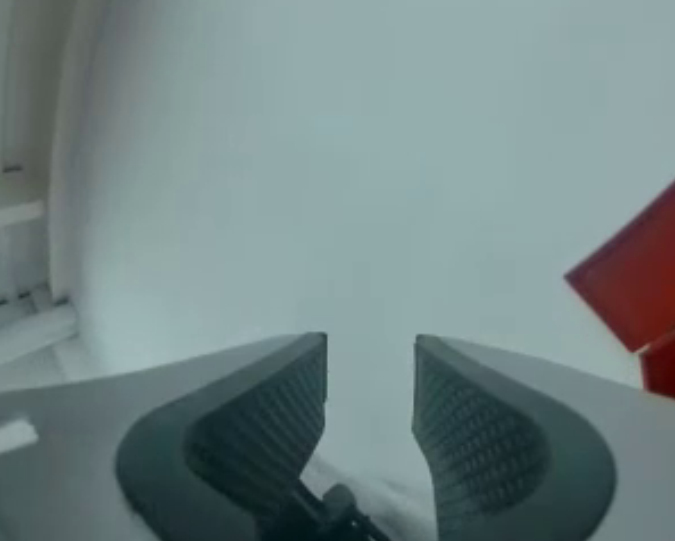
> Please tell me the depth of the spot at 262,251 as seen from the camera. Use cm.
About 81.6 centimetres
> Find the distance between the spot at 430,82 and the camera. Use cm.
About 47.3 centimetres
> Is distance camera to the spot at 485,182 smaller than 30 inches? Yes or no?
Yes
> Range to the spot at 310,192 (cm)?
About 67.9 centimetres
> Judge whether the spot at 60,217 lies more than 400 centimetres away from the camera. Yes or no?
No
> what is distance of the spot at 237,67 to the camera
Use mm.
About 675 millimetres
